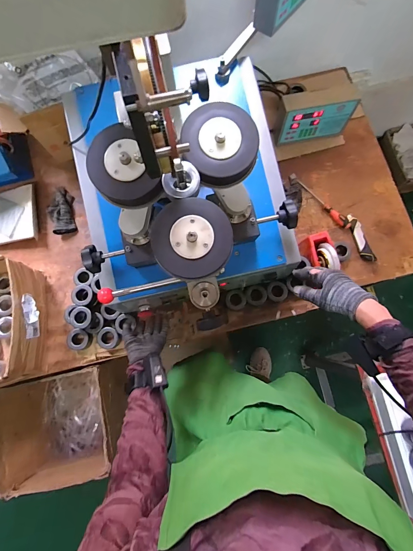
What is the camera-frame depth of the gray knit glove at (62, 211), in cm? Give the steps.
Edges: (58, 187), (64, 235)
Real span across the view ≈ 15.6 cm
Span in pixels = sqrt((64 - 58)^2 + (235 - 187)^2) = 48 px
Focal length ≈ 280 px
Depth = focal length * real span / span in pixels = 280 * 15.6 / 48 = 91.0 cm
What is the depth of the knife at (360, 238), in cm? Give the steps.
Edges: (348, 214), (370, 262)
Real span across the view ≈ 16.5 cm
Span in pixels = sqrt((370 - 348)^2 + (262 - 214)^2) = 53 px
Depth = focal length * real span / span in pixels = 280 * 16.5 / 53 = 87.2 cm
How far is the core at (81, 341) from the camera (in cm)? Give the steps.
Edges: (67, 339), (92, 339)
Real span across the view ≈ 7.5 cm
Span in pixels = 92 - 67 = 25 px
Depth = focal length * real span / span in pixels = 280 * 7.5 / 25 = 84.0 cm
